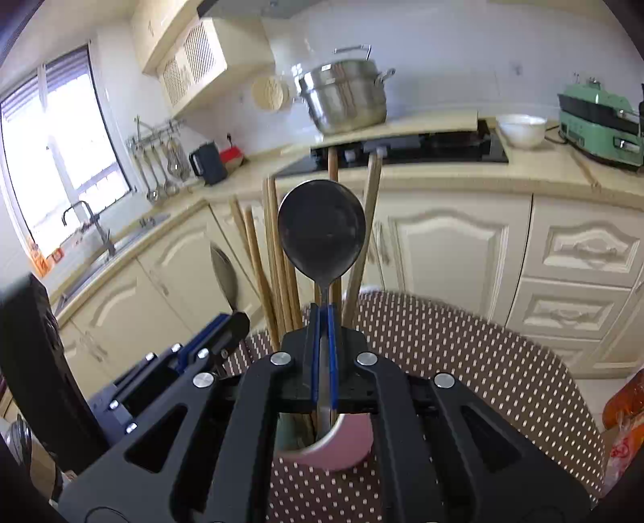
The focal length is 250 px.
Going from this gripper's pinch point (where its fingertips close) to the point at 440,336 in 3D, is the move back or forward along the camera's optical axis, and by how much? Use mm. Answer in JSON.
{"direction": "forward", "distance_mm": 134}

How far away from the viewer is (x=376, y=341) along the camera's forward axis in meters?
0.291

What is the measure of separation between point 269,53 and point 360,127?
0.806 metres

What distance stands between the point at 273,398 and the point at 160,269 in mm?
1108

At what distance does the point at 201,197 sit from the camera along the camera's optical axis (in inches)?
43.64

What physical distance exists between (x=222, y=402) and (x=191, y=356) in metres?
0.077

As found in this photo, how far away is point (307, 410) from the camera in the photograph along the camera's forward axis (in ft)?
0.214

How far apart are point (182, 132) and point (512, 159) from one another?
5.940 feet

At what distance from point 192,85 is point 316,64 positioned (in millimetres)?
702

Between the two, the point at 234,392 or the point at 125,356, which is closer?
the point at 234,392

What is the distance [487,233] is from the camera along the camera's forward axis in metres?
0.473

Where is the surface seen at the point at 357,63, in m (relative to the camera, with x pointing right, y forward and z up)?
(0.105, 0.621, 0.583)

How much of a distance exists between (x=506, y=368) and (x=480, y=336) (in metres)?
0.056

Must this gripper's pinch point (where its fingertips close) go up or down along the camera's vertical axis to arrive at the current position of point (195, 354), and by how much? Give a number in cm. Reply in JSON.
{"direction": "down", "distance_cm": 2.6}

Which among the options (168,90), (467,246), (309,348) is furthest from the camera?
(168,90)

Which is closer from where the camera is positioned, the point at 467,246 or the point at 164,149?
the point at 467,246

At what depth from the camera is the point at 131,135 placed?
3.606 ft

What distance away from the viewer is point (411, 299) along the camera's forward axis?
0.331 metres

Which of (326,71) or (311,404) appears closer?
(311,404)

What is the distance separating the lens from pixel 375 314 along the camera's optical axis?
328 mm

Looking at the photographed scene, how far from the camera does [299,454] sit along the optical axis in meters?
0.112

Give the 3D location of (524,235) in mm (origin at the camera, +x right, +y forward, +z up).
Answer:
(441, 414, 27)

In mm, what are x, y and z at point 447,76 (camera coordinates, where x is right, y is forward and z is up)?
(485, 715, 674)

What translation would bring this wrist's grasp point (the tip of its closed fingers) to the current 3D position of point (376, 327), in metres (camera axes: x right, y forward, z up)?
(0.068, 0.181, -0.067)

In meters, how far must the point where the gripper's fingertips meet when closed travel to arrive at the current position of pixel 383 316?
0.212

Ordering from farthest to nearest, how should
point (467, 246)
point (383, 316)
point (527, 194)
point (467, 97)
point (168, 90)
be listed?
point (168, 90), point (467, 97), point (467, 246), point (527, 194), point (383, 316)

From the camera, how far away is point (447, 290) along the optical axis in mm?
631
